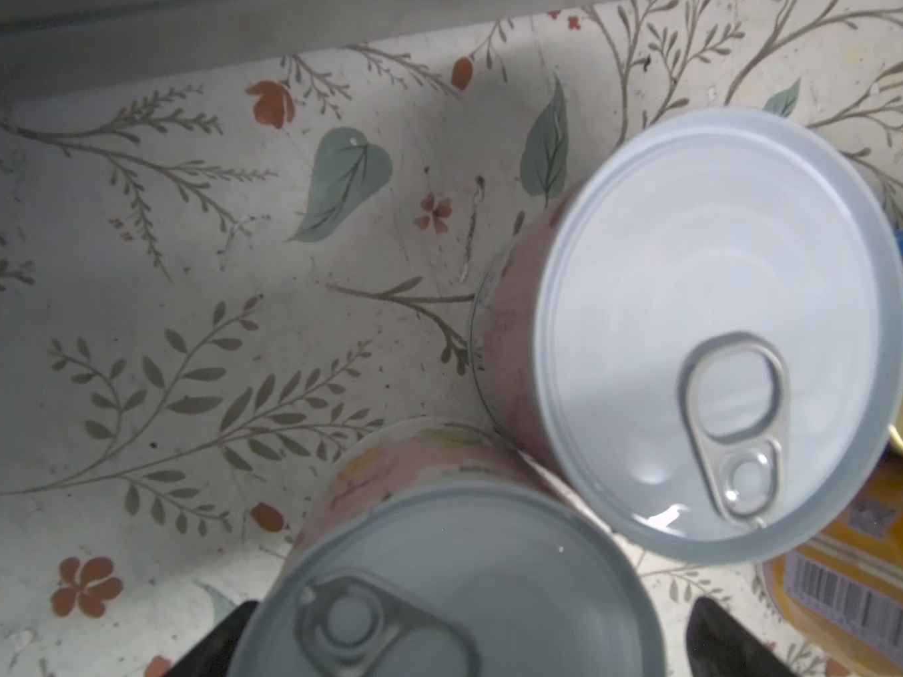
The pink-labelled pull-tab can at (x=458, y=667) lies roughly 1.8 centimeters from the fingertips.
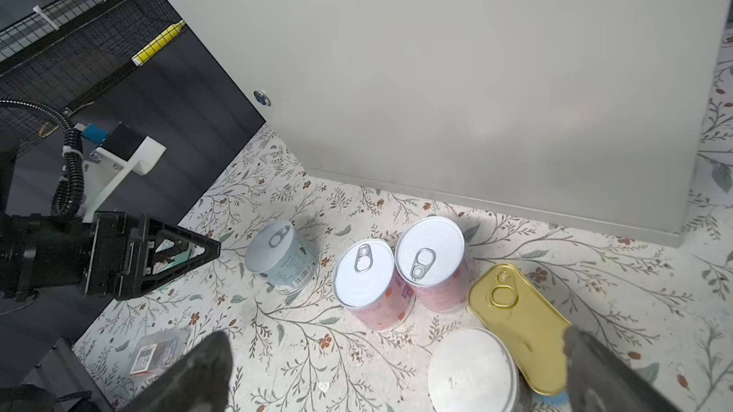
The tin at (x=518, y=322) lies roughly 22.8 centimeters from the fingertips.
